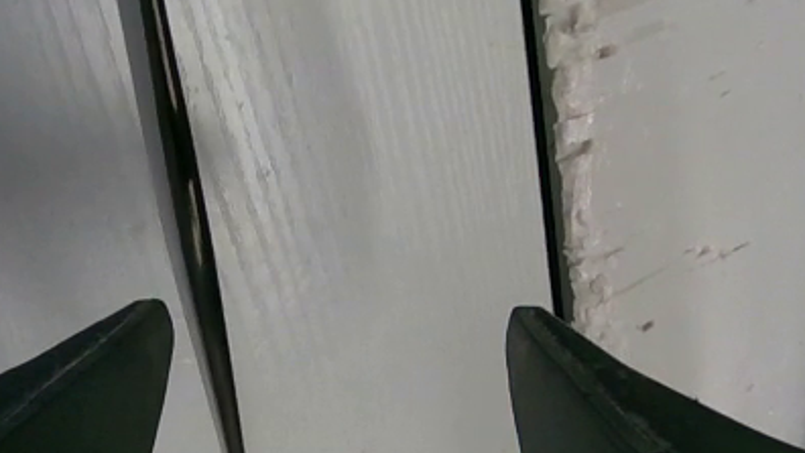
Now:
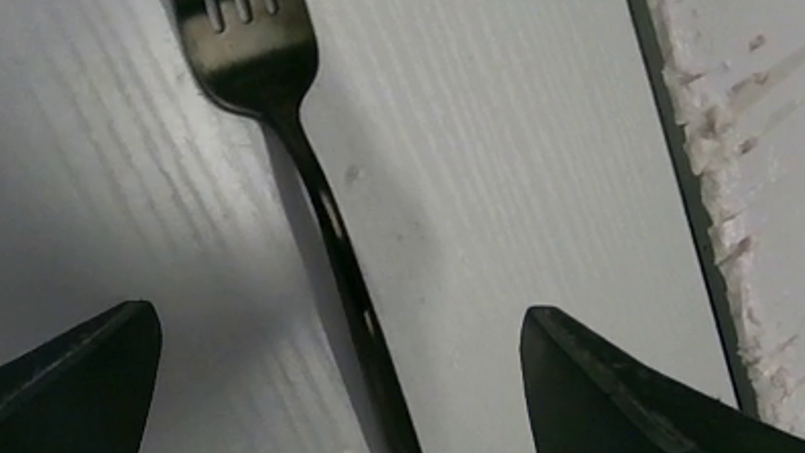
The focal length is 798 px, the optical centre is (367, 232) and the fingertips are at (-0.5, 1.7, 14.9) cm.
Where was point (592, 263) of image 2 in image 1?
[425, 121]
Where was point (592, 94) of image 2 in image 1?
out of view
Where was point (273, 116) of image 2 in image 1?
out of view
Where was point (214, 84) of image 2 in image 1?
out of view
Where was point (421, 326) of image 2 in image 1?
[234, 129]
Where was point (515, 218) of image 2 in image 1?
[351, 54]
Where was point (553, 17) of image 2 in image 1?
out of view
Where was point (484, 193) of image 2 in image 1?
[322, 22]
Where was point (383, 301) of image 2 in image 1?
[197, 94]
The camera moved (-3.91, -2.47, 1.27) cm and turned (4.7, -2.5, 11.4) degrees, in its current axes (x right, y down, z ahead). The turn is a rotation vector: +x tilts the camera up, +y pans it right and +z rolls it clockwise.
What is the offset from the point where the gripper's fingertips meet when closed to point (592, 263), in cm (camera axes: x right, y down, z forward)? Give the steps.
Same point in image 1: (425, 121)
Lens distortion: small
Without the rotation = (425, 121) rotated by (-4.7, 2.5, -11.4) degrees = (443, 174)
Parallax in x = 443 - 592 = -149 px
Pixels from centre = 443 - 367 = 76 px
Depth = (focal length × move right - pixels from centre × move ahead) / parallax = (798 × (-3.91) - 76 × 1.27) / (-149) = (-3120.18 - 96.52) / (-149) = -3216.7 / (-149) = 21.6 cm
Right of the camera = (x - centre x) × depth / focal length = (592 - 367) × 21.6 / 798 = 6.1 cm
Down from the camera = (y - centre y) × depth / focal length = (263 - 232) × 21.6 / 798 = 0.8 cm
From the fingertips = (right, down, depth) - fingertips = (6.1, 0.8, 21.6) - (-0.5, 1.7, 14.9) = (6.6, -0.9, 6.7) cm
Between the fingers? no
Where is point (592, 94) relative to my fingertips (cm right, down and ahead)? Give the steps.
Same point in image 1: out of view, so can't triangulate
Depth by eye ≈ 20.4 cm
Right of the camera = (x - centre x) × depth / focal length = (592 - 367) × 20.4 / 798 = 5.8 cm
Down from the camera = (y - centre y) × depth / focal length = (94 - 232) × 20.4 / 798 = -3.5 cm
From the fingertips = (right, down, depth) - fingertips = (5.8, -3.5, 20.4) - (-0.5, 1.7, 14.9) = (6.3, -5.2, 5.5) cm
Between the fingers? no
